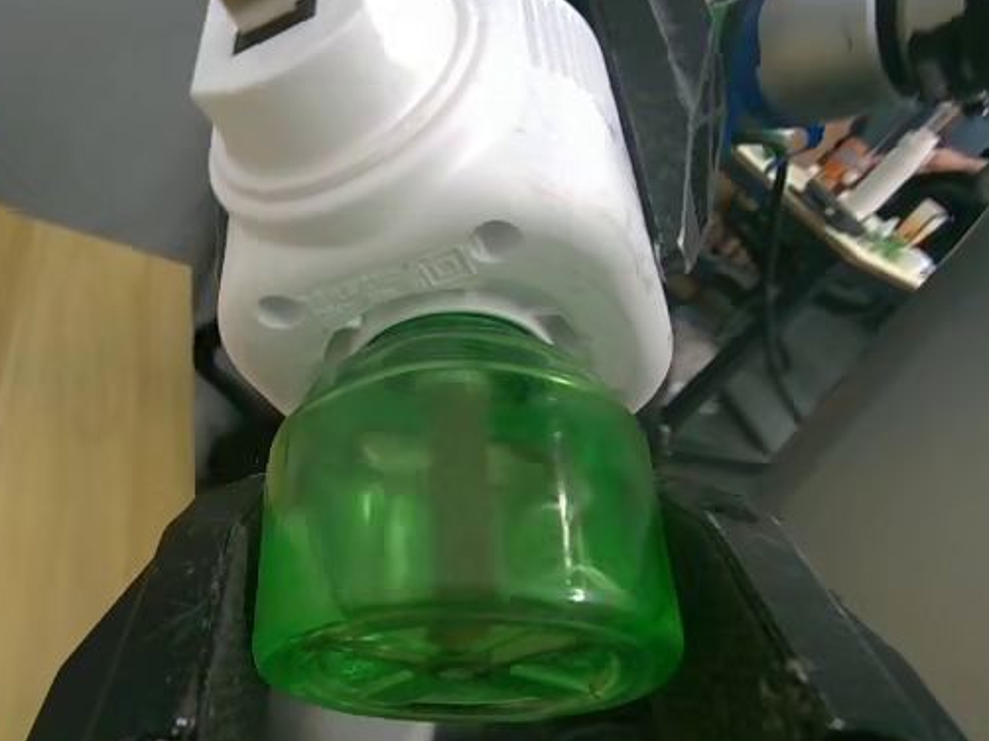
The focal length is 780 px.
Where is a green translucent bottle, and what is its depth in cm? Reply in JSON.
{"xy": [465, 564], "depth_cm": 6.6}
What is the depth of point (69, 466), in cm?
38.4
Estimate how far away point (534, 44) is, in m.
0.087
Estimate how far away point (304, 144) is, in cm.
7.8
